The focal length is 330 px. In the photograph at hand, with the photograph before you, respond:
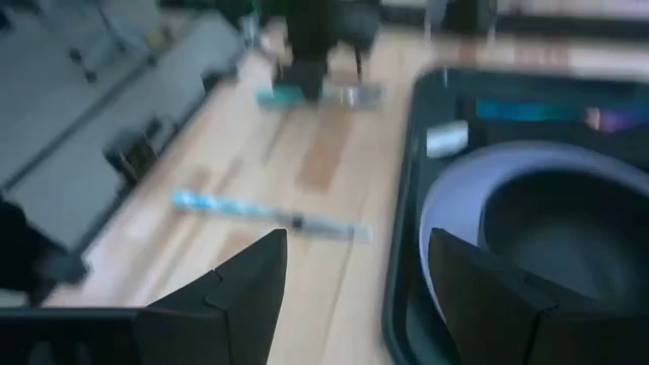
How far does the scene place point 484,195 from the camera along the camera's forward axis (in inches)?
13.93

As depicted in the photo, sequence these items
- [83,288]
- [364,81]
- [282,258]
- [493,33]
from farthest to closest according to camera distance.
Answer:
[493,33] → [364,81] → [83,288] → [282,258]

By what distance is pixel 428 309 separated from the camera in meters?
0.293

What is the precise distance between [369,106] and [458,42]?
24.0cm

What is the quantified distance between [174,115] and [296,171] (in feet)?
0.734

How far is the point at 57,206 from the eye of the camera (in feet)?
5.061

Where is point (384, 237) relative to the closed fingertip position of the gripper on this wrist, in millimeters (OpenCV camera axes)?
(51, 36, 235)

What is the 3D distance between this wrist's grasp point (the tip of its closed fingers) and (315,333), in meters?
0.213

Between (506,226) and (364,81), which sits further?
(364,81)

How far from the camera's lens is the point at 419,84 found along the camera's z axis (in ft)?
1.572

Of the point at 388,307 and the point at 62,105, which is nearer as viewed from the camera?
the point at 388,307

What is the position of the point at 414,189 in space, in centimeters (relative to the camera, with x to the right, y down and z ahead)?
(10.0, 0.4, 37.4)

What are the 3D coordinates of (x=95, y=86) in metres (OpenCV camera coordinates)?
(-1.509, -0.647, 2.154)

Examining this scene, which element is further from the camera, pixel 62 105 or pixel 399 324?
pixel 62 105

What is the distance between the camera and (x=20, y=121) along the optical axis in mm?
1972

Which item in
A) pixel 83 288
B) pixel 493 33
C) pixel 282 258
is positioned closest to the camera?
pixel 282 258

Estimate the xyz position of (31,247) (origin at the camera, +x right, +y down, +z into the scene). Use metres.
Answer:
(-0.316, 0.067, 0.353)

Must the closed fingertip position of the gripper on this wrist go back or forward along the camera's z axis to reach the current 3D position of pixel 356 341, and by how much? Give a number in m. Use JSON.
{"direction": "forward", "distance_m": 0.174}

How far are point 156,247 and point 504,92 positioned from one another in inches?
19.46

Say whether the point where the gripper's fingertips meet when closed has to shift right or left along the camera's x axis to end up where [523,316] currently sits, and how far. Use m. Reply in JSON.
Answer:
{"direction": "right", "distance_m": 0.027}

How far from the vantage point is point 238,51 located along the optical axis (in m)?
0.600

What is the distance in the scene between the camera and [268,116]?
0.479 m

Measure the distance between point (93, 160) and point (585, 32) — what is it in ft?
6.652

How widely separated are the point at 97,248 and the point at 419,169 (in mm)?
371

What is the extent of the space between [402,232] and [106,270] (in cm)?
30.4

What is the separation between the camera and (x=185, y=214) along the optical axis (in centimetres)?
37.7

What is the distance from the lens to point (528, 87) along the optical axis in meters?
0.477
